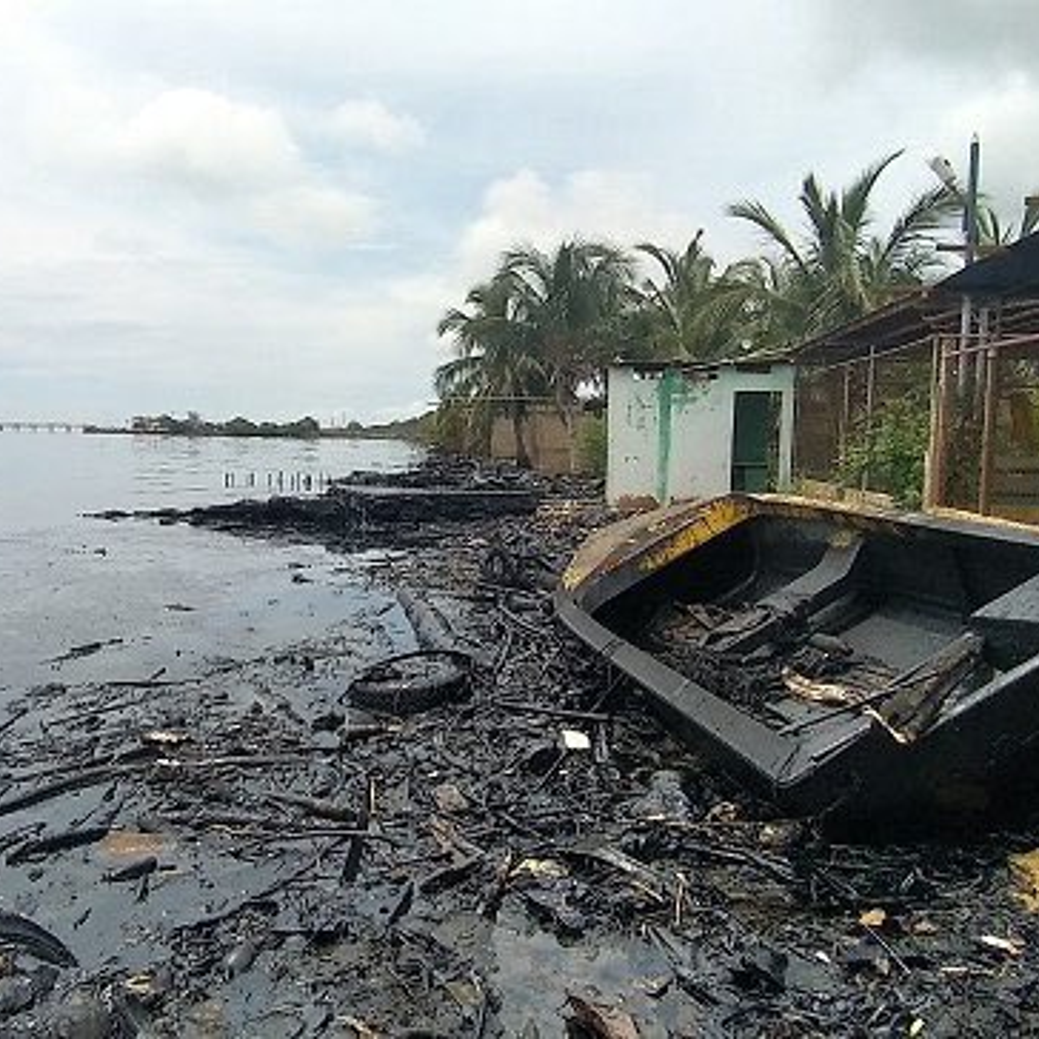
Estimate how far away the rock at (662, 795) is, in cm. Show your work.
Opposite edges: (631, 809), (693, 809)
Physical span ≈ 29.5 cm
Span in the image = 693 - 631 = 62 px
Focal length ≈ 1060 px
Distance from the camera = focal length × physical span / span in the image = 1060 × 29.5 / 62 = 504.4 cm
